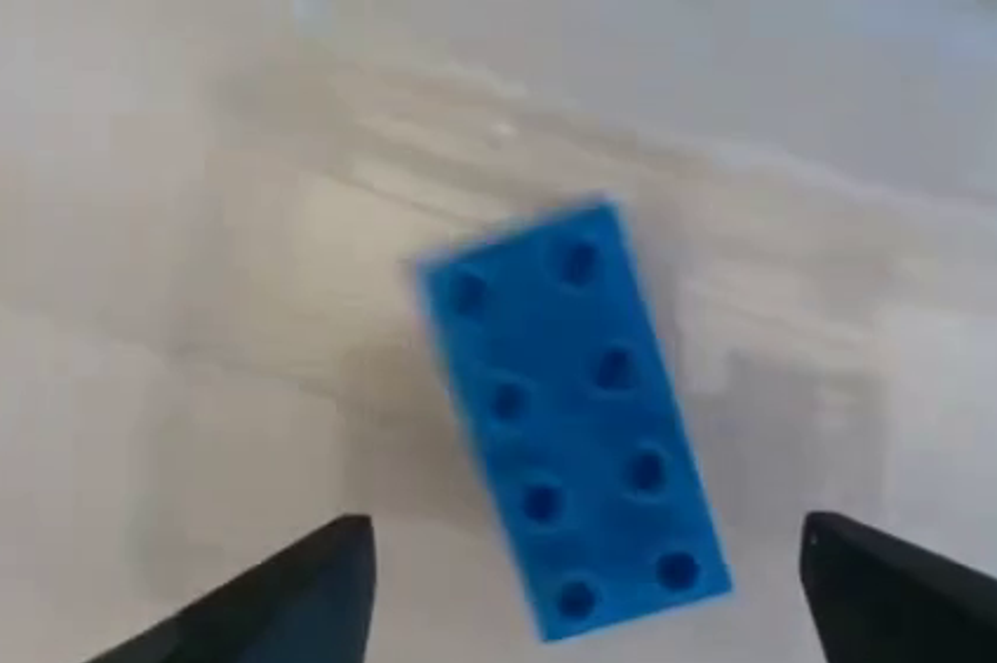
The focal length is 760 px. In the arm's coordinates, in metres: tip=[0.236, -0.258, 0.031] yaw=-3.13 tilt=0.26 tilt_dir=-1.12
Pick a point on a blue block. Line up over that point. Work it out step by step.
Blue block: pixel (574, 422)
Spot straight below the gripper: (595, 533)
Error right in the picture ≈ -0.004 m
Error up in the picture ≈ 0.017 m
Picture right, in the arm's axes = (cos(yaw), sin(yaw)) = (cos(-3.13), sin(-3.13)) = (-1.000, -0.012)
Picture up, in the arm's axes = (-sin(yaw), cos(yaw)) = (0.012, -1.000)
Move = error right × picture right + error up × picture up = -0.004 × (-1.000, -0.012) + 0.017 × (0.012, -1.000) = (0.004, -0.017) m
Goal = tip + move = (0.236, -0.258) + (0.004, -0.017) = (0.240, -0.275) m
Length of the move = √(0.004² + (-0.017)²) = 0.017 m
Lined up before moving (within 0.02 m)? 0.017 < 0.02, so yes
